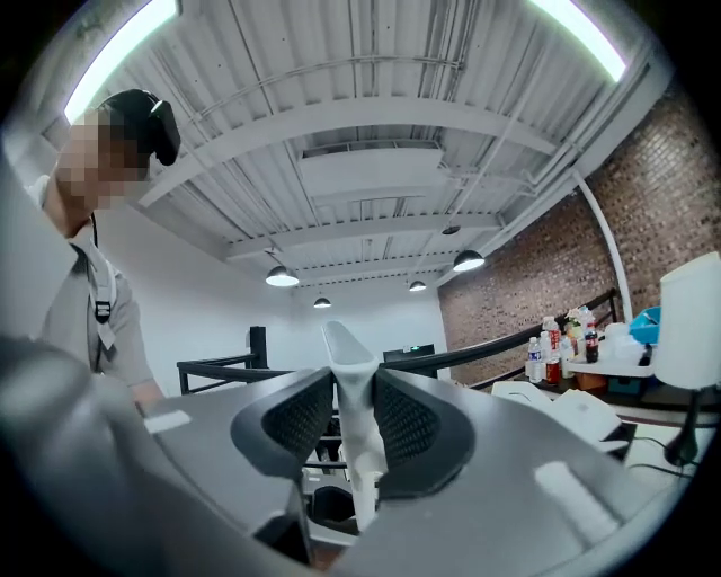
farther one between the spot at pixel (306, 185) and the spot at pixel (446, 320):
spot at pixel (446, 320)
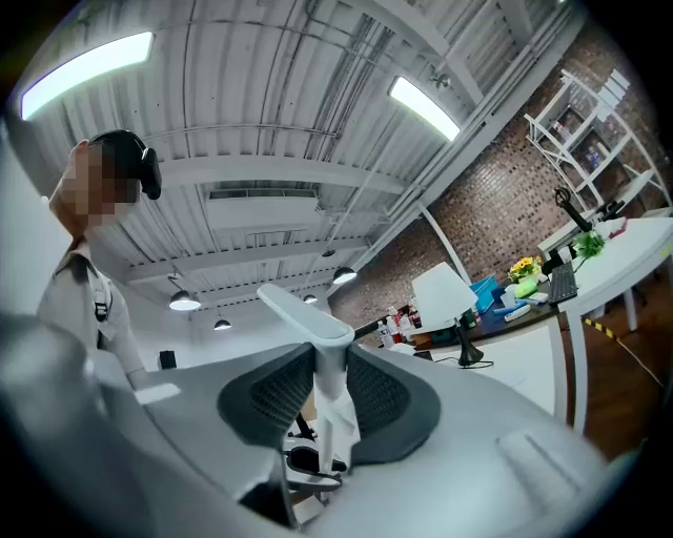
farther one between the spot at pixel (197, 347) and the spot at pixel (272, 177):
spot at pixel (197, 347)
